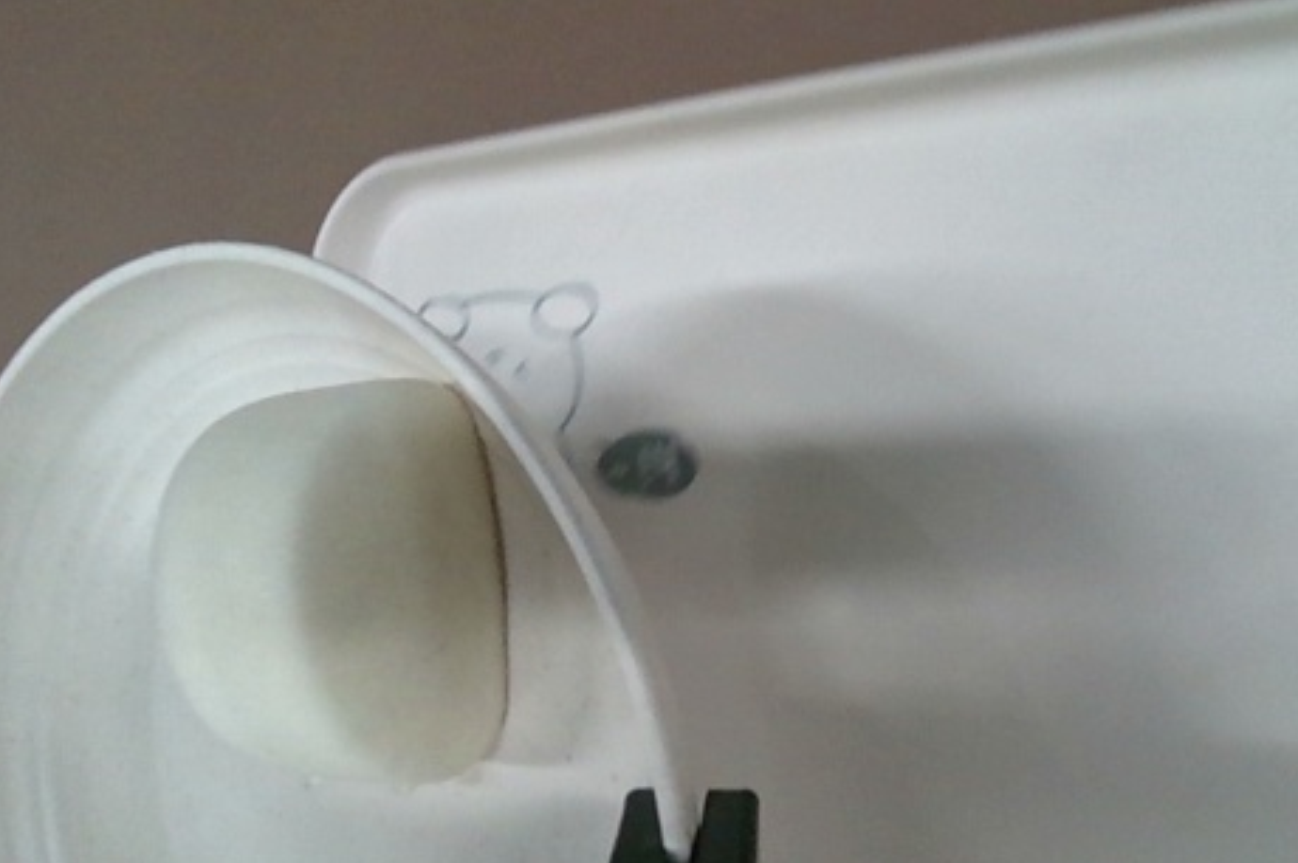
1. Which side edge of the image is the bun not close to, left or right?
Right.
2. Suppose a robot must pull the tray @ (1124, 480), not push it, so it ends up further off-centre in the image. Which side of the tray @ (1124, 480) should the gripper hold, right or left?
Right.
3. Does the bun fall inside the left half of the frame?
Yes.
